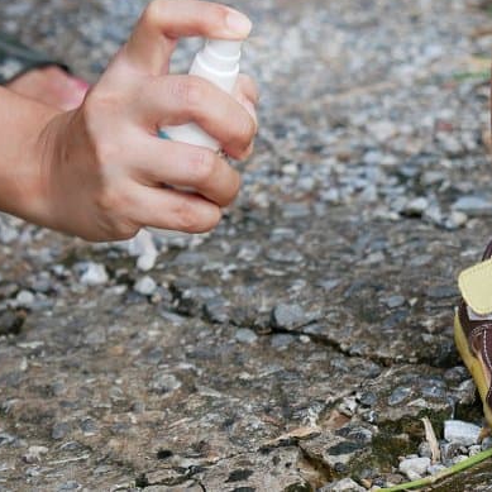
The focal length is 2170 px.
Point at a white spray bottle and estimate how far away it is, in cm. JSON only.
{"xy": [224, 77], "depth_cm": 89.7}
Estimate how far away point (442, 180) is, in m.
1.30
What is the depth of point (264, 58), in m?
1.49
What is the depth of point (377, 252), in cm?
121.8
